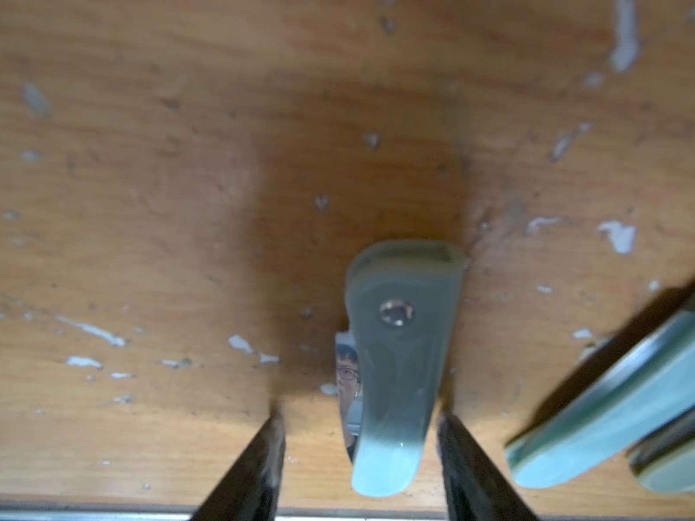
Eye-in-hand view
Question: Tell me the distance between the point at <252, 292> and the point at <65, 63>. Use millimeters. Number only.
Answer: 43

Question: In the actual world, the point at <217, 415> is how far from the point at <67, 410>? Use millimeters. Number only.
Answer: 45

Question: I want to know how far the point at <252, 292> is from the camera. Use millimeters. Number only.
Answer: 63

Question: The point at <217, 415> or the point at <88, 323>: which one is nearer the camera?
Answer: point at <88, 323>

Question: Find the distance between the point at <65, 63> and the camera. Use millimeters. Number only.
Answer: 41

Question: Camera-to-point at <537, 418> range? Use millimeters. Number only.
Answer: 93

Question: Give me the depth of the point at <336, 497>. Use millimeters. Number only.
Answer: 132

